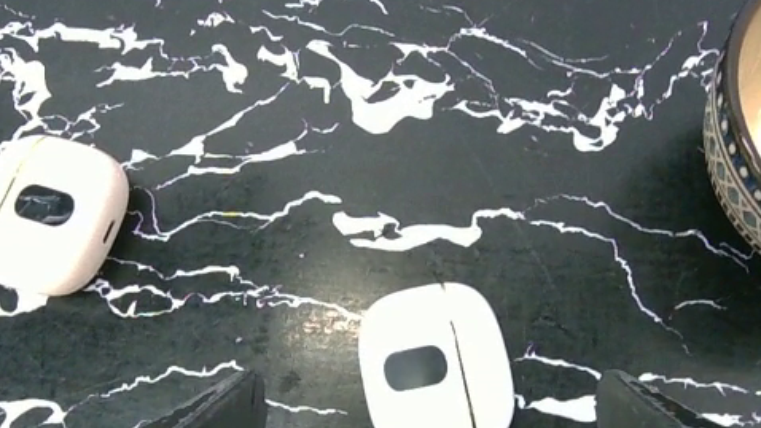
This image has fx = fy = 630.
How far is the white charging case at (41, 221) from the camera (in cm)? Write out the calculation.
Actual size ≈ 5.1 cm
Opposite edges: (12, 287), (76, 144)
Apparent size = sqrt((76 - 12)^2 + (287 - 144)^2) = 157 px
Distance from the camera = focal length * actual size / apparent size = 630 * 5.1 / 157 = 20.5 cm
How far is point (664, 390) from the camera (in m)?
0.21
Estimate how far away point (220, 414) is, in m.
0.12
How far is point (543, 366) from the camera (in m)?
0.21
